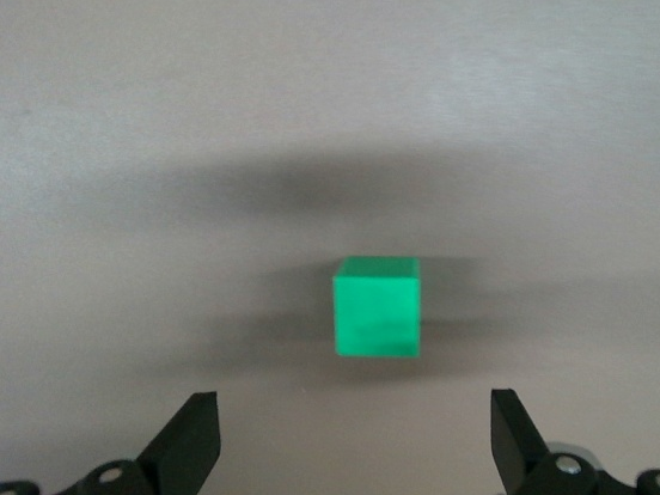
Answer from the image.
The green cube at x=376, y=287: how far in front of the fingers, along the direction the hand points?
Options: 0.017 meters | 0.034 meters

0.034 meters

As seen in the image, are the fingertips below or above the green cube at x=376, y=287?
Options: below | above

below

